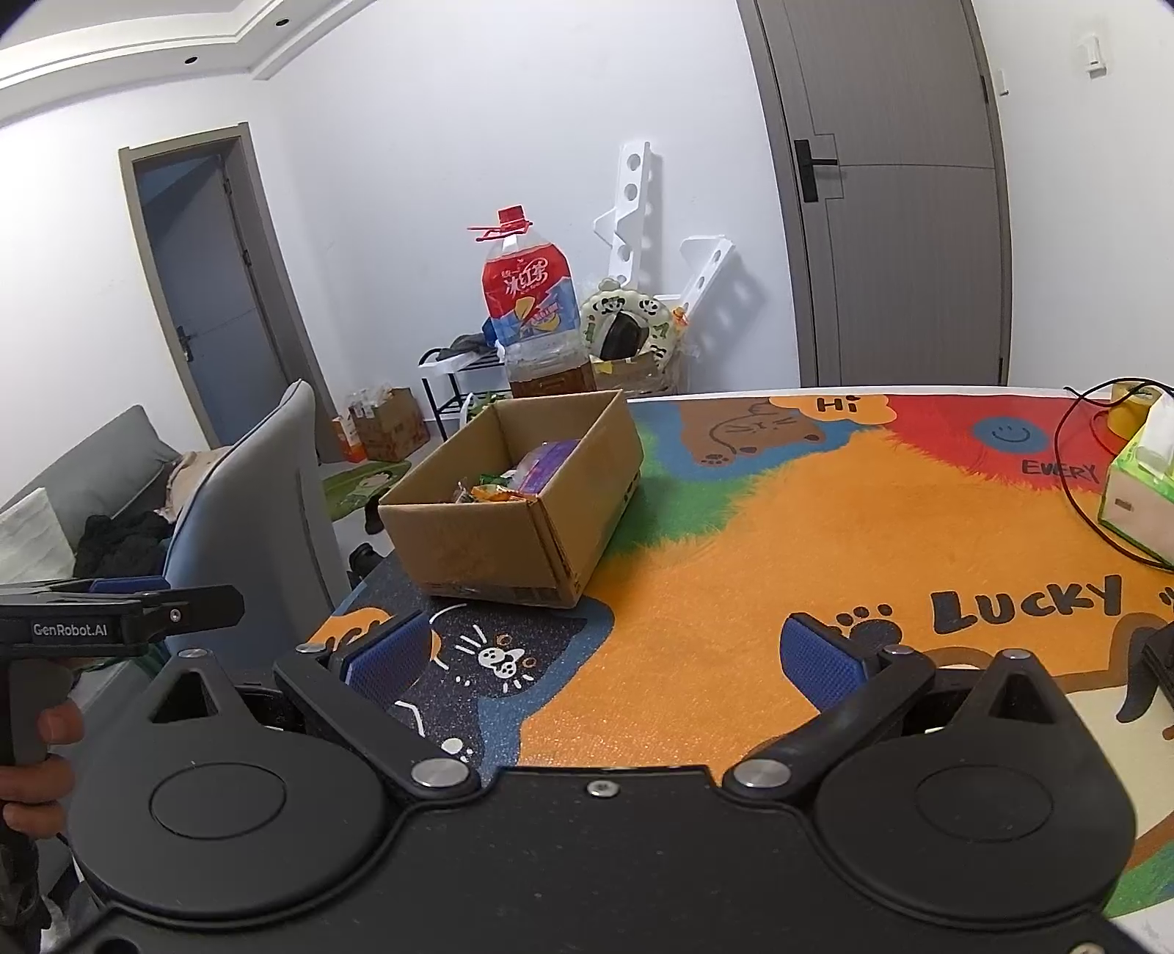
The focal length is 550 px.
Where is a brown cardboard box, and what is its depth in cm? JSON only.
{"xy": [515, 551], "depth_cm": 38.8}
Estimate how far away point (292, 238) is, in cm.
242.8
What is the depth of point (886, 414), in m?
0.577
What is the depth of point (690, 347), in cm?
213.5
